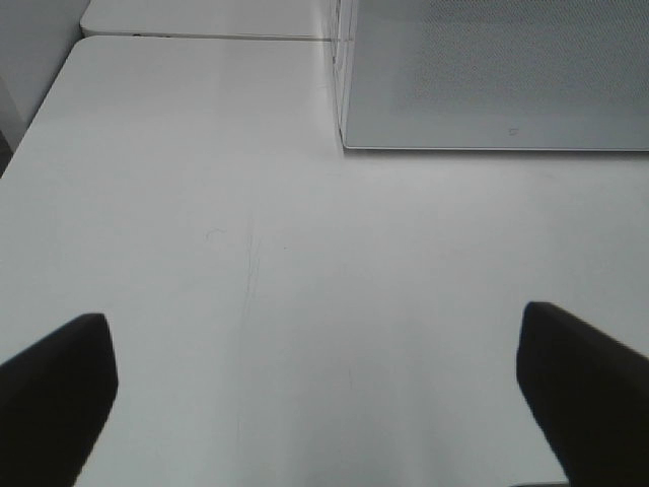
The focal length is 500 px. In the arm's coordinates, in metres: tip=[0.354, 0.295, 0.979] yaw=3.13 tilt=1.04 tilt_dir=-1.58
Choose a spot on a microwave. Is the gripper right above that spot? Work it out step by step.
Microwave: pixel (534, 75)
Where the gripper would land: below the image
Offset right in the image: about 0.202 m
Offset up in the image: about 0.355 m
Image right, in the arm's axes = (cos(yaw), sin(yaw)) = (cos(3.13), sin(3.13)) = (-1.000, 0.012)
Image up, in the arm's axes = (-sin(yaw), cos(yaw)) = (-0.012, -1.000)
Move = offset right * image right + offset up * image up = 0.202 * (-1.000, 0.012) + 0.355 * (-0.012, -1.000) = (-0.206, -0.353) m
Goal = tip + move = (0.354, 0.295) + (-0.206, -0.353) = (0.148, -0.058) m
Distance to move = sqrt((-0.206)^2 + (-0.353)^2) = 0.409 m
Lined up (within 0.02 m)? 0.409 >= 0.02, so no
